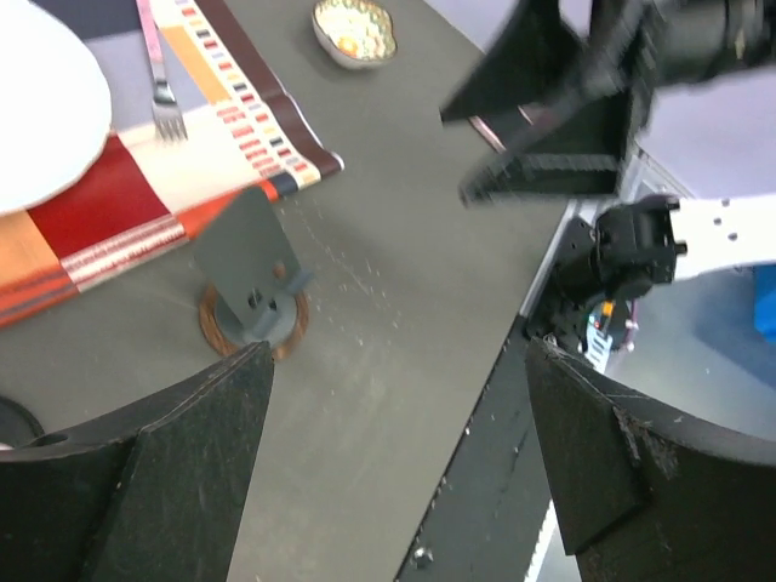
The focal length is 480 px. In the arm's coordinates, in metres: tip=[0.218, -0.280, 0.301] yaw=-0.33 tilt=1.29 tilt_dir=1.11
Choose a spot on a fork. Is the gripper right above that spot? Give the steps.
Fork: pixel (167, 118)
Where the gripper would land: (270, 435)
Error right in the picture: about -0.125 m
Error up in the picture: about 0.279 m
Picture right, in the arm's axes = (cos(yaw), sin(yaw)) = (cos(-0.33), sin(-0.33)) = (0.946, -0.324)
Picture up, in the arm's axes = (-sin(yaw), cos(yaw)) = (0.324, 0.946)
Move = error right * picture right + error up * picture up = -0.125 * (0.946, -0.324) + 0.279 * (0.324, 0.946) = (-0.028, 0.304) m
Target = tip + move = (0.218, -0.280) + (-0.028, 0.304) = (0.190, 0.024) m
Distance to move = sqrt((-0.028)^2 + 0.304^2) = 0.305 m
Lined up (within 0.02 m)? 0.305 >= 0.02, so no
